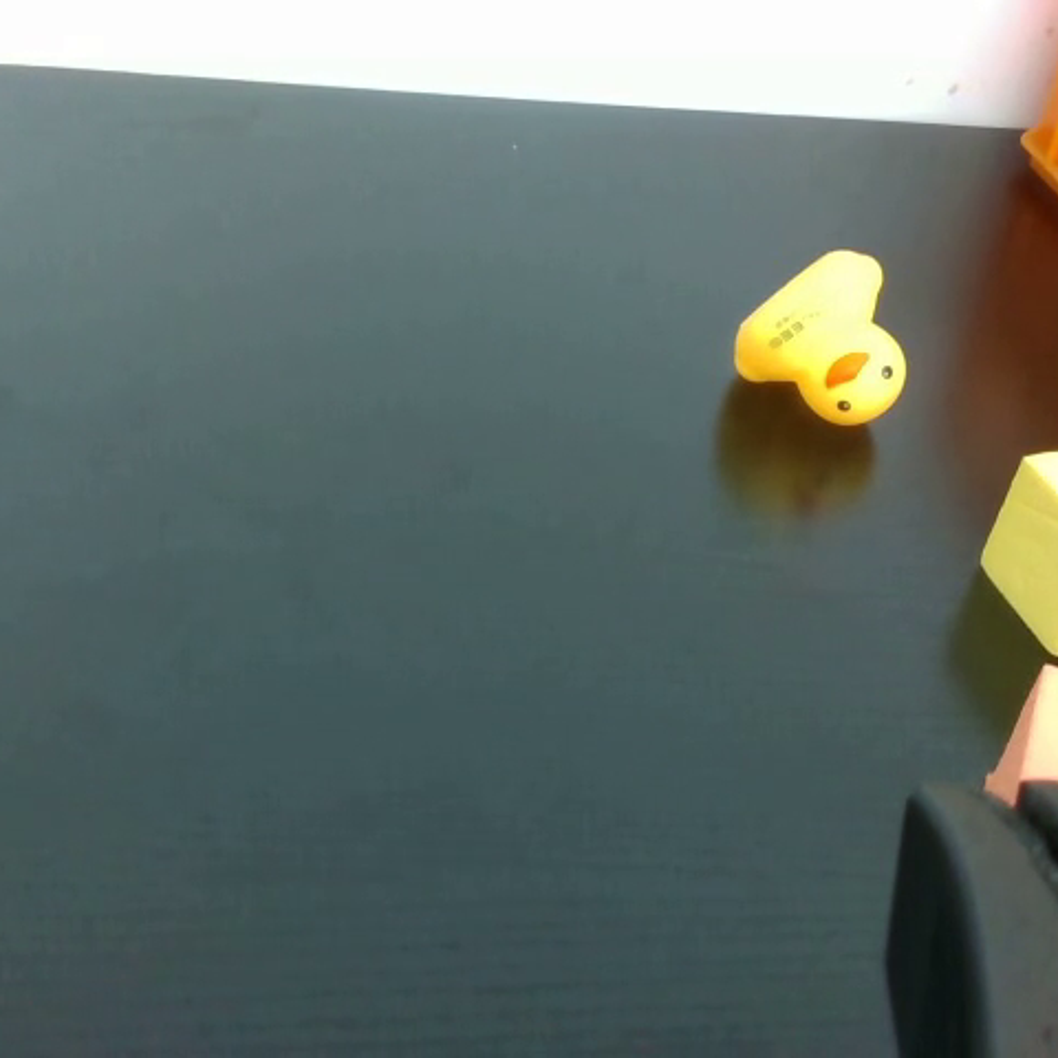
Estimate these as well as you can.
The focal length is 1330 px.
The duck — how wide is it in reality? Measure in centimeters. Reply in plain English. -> About 4.3 centimeters, judging by the image.
